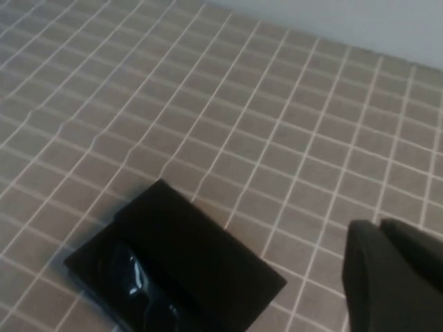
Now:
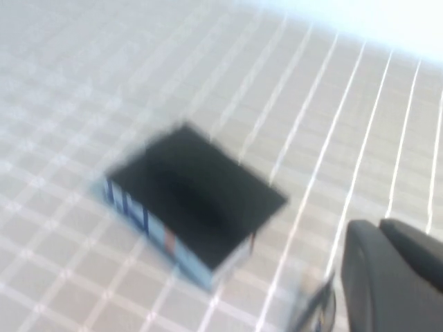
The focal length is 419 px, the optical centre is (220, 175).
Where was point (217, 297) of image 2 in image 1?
out of view
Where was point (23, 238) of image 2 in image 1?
out of view
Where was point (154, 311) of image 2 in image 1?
out of view
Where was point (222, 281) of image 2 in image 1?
out of view
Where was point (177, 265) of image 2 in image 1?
out of view
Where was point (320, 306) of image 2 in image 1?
out of view
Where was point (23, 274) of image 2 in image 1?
out of view
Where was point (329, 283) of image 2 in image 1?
out of view
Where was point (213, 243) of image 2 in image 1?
out of view
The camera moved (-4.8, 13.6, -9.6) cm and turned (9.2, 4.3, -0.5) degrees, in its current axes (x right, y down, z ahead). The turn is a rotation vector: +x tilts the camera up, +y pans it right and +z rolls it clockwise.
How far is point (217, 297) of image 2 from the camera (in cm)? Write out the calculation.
Match in image 1: out of view, so can't triangulate
Estimated depth ~ 44.0 cm
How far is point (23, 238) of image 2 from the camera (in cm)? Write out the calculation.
Match in image 1: out of view, so can't triangulate
Estimated depth ~ 46.2 cm
